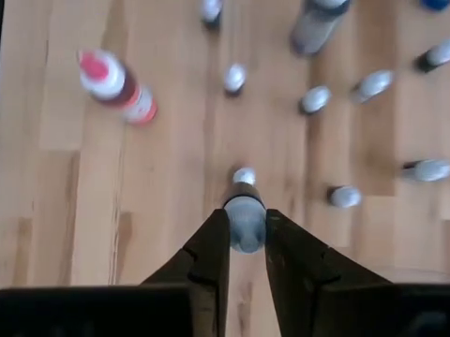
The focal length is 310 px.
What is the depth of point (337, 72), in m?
0.299
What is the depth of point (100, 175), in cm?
30.2
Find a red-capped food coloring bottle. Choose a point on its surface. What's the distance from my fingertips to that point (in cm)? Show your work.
Where the fingertips would meet: at (250, 222), depth ≈ 10.9 cm
Red-capped food coloring bottle: at (109, 82), depth ≈ 21.0 cm
Forward = object depth - fingertip depth = 21.0 - 10.9 = 10.1 cm
Right of the fingertips ≈ -8.8 cm
Down from the fingertips ≈ -7.9 cm
Straight-line distance = √(forward² + right² + down²) = √(10.1² + (-8.8)² + (-7.9)²) = 15.6 cm
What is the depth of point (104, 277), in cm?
29.6
